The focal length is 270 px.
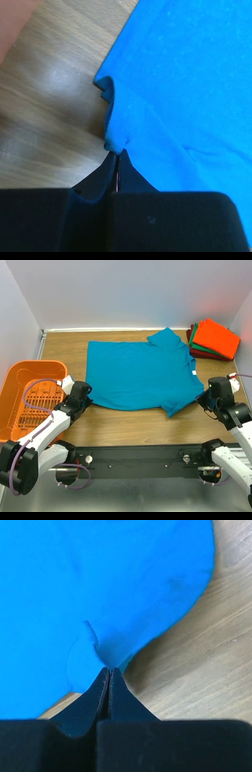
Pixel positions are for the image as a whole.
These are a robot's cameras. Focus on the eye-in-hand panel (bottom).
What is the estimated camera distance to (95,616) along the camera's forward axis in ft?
1.072

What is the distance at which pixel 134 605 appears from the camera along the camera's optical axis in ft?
0.992

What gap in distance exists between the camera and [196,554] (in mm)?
262

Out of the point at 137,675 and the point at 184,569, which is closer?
the point at 184,569

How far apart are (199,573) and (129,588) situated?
0.077 m

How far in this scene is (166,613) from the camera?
0.925 feet

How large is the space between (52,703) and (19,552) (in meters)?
0.216

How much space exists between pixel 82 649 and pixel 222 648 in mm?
162

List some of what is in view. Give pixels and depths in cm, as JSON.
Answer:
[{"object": "cloth", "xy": [106, 648], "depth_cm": 31.2}]

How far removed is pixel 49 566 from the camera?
1.125 ft

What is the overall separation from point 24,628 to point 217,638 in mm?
263

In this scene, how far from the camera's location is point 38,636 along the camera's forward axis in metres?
0.373

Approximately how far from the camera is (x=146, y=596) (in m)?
0.294

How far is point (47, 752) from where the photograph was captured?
3.9cm

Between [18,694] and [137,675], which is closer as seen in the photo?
[137,675]

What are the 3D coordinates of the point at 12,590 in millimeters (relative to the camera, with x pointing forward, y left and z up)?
(380, 162, 80)

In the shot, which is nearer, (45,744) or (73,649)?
(45,744)

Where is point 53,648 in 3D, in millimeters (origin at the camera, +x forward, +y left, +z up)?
(365, 99, -3)
